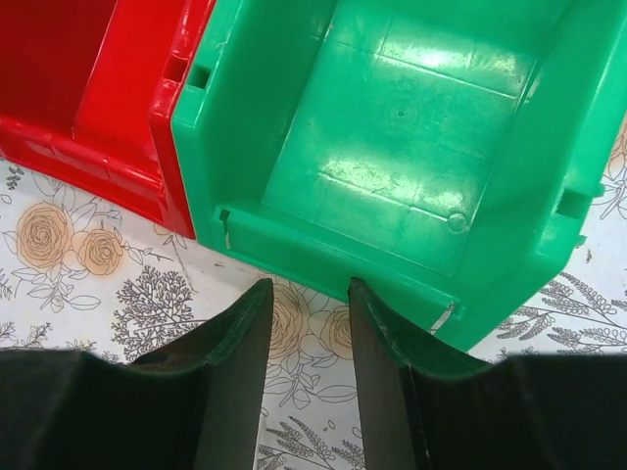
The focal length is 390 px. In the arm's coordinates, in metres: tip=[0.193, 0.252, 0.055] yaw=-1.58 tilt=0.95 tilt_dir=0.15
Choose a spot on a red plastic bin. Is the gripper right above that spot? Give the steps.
Red plastic bin: pixel (94, 72)
Where the gripper would land: (314, 287)
Error right in the picture ≈ -0.134 m
Error up in the picture ≈ 0.118 m
Picture right, in the arm's axes = (cos(yaw), sin(yaw)) = (cos(-1.58), sin(-1.58)) = (-0.009, -1.000)
Picture up, in the arm's axes = (-sin(yaw), cos(yaw)) = (1.000, -0.009)
Move = error right × picture right + error up × picture up = -0.134 × (-0.009, -1.000) + 0.118 × (1.000, -0.009) = (0.119, 0.133) m
Target = tip + move = (0.193, 0.252) + (0.119, 0.133) = (0.312, 0.385) m
Distance to move = √(0.119² + 0.133²) = 0.178 m
Lined up (within 0.02 m)? 0.178 ≥ 0.02, so no
